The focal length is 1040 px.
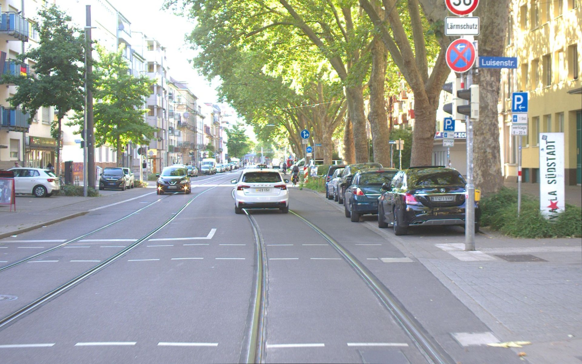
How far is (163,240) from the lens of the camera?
2153cm

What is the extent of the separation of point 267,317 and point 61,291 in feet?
11.1

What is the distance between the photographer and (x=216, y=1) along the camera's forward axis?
63357mm

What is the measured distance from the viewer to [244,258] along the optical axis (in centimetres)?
1695

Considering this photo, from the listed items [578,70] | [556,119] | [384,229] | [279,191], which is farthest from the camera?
[556,119]

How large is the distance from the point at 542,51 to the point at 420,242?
145 ft

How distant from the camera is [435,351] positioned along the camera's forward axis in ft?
28.5

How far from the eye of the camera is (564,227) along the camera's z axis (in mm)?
20941

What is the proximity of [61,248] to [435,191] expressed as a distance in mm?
7645

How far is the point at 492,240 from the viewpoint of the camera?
2068 cm

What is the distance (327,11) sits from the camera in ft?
202

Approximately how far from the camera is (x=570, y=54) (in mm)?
57237

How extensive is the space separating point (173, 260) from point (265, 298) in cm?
493

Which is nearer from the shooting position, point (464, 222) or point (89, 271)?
point (89, 271)

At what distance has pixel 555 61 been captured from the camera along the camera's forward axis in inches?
2358

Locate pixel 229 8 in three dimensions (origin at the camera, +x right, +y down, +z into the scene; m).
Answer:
(-4.04, -11.33, 70.04)

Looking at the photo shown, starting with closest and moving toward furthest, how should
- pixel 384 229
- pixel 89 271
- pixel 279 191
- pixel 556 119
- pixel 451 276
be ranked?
1. pixel 451 276
2. pixel 89 271
3. pixel 384 229
4. pixel 279 191
5. pixel 556 119

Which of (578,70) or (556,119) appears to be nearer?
(578,70)

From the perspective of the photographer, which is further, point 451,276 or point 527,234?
point 527,234

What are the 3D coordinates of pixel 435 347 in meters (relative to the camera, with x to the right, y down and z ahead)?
(1.24, 1.42, 8.78)

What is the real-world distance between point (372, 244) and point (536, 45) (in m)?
46.5

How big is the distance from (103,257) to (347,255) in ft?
13.6

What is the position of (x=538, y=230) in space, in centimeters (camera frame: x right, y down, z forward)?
(502, 104, 2087)
